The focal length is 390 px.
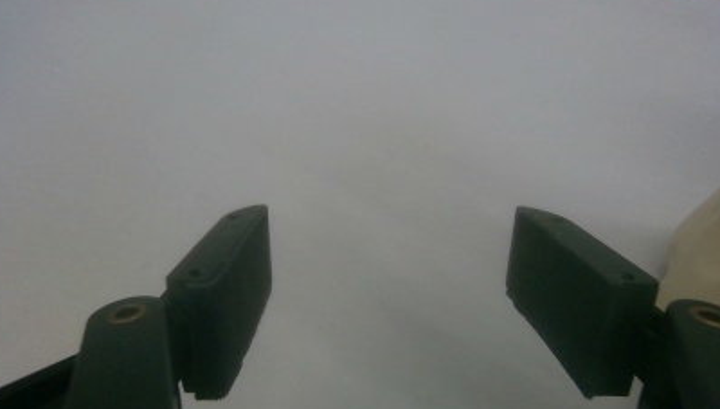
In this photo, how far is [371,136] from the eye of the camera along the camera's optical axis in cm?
20.2

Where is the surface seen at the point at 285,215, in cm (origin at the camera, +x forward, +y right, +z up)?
(17.9, -3.4, -0.5)

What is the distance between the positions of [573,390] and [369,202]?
0.346 ft

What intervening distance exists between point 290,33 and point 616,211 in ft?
0.682

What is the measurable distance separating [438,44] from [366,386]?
195mm

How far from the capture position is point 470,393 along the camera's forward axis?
0.452 feet

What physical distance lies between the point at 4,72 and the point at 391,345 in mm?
285

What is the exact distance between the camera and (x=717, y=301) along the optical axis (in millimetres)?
121

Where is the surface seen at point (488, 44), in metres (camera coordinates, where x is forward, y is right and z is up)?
(0.236, 0.077, 0.097)

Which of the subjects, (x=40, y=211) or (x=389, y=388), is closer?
(x=389, y=388)

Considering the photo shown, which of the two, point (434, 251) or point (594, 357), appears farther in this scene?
point (434, 251)

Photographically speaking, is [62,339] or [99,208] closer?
[62,339]

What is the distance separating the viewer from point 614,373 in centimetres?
7.1

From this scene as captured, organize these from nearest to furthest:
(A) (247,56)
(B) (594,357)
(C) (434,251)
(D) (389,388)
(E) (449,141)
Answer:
1. (B) (594,357)
2. (D) (389,388)
3. (C) (434,251)
4. (E) (449,141)
5. (A) (247,56)

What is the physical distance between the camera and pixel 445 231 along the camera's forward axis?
17.1cm

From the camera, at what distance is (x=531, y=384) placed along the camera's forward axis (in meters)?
0.139

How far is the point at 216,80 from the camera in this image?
0.229 metres

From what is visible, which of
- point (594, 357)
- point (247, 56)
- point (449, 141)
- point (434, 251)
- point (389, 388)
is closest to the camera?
point (594, 357)

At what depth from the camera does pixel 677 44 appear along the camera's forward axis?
9.06 inches

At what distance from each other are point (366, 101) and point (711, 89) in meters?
0.184

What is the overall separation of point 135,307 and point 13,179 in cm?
19.3

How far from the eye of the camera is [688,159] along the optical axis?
18.7 cm

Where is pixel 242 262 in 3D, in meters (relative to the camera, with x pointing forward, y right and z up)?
(0.078, -0.023, -0.011)
